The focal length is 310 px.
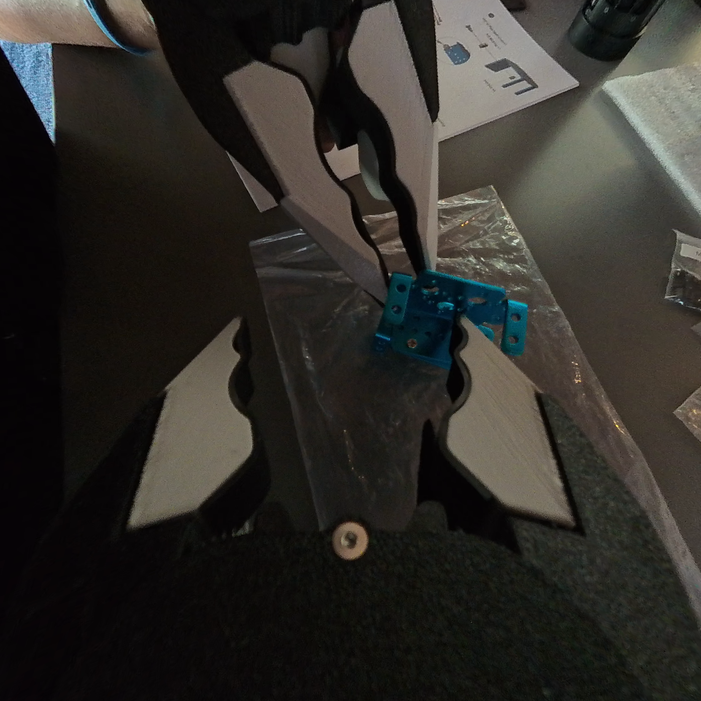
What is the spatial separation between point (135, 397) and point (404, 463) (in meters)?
0.147

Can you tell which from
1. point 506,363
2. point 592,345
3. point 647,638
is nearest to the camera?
point 647,638

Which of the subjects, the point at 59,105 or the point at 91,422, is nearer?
the point at 91,422

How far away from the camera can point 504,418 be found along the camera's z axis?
0.260 ft

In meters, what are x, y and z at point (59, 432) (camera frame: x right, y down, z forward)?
(-0.148, 0.042, 0.159)

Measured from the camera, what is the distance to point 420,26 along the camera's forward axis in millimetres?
108

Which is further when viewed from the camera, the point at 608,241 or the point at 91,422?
the point at 608,241

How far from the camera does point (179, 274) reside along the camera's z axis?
0.188m

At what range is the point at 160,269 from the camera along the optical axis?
0.617ft

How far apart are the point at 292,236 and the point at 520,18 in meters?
0.308

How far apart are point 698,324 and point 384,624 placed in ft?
0.874

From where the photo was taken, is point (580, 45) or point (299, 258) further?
point (580, 45)

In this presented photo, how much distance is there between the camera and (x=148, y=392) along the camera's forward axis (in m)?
0.167

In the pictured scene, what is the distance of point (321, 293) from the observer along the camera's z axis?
18.8 centimetres

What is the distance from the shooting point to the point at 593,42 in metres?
0.253

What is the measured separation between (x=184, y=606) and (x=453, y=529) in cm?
6.7

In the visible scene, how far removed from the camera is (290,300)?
186 millimetres

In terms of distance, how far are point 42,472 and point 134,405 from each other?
0.044 metres

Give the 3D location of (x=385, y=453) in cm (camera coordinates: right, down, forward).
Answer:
(1.9, 5.4, 16.3)

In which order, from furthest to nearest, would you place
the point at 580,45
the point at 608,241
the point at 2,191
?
the point at 580,45
the point at 608,241
the point at 2,191

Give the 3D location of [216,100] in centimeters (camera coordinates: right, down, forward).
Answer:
(-4.5, -8.5, 10.2)

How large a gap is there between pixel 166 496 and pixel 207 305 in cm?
14.1

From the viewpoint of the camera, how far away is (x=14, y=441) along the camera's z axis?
0.446 ft
